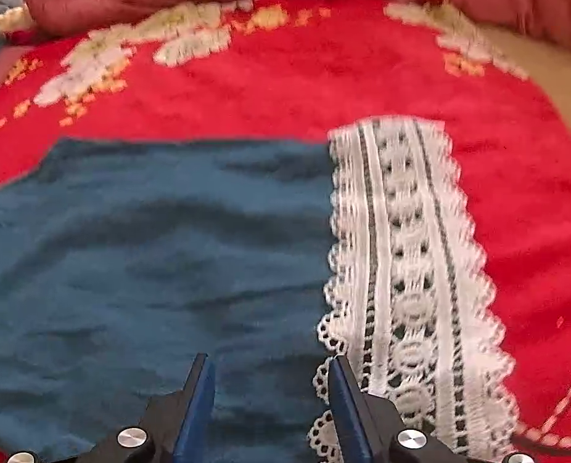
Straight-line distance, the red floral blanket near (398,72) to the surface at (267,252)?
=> It comes to 23.7 centimetres.
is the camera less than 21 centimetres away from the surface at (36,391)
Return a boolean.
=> True
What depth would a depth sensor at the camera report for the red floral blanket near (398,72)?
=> Estimated at 31.6 centimetres.
